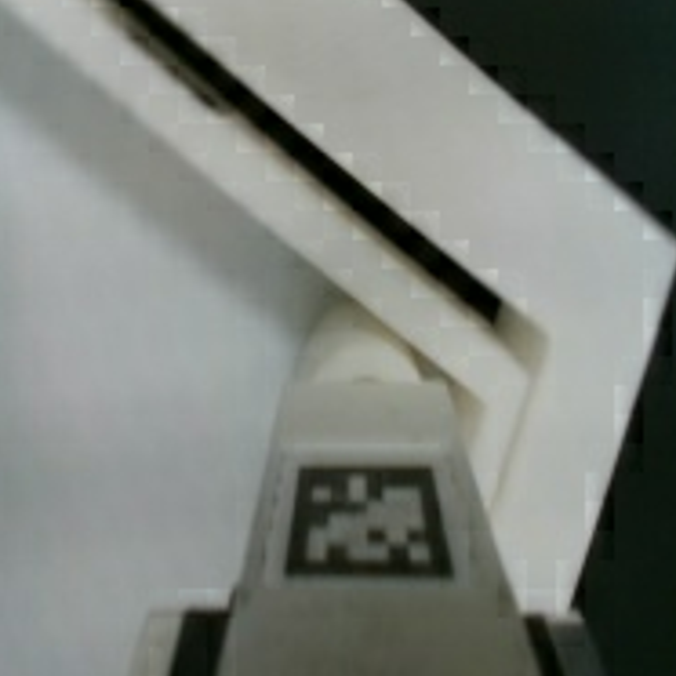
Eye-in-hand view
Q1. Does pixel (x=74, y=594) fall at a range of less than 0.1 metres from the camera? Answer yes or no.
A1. no

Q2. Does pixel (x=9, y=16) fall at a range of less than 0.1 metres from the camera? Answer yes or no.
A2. no

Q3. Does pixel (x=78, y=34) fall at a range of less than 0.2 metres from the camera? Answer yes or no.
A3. yes

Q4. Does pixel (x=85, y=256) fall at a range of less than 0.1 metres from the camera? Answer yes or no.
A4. no

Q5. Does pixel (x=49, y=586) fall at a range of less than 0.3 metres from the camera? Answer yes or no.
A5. yes

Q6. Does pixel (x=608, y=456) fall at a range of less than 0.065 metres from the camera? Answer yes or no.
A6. no

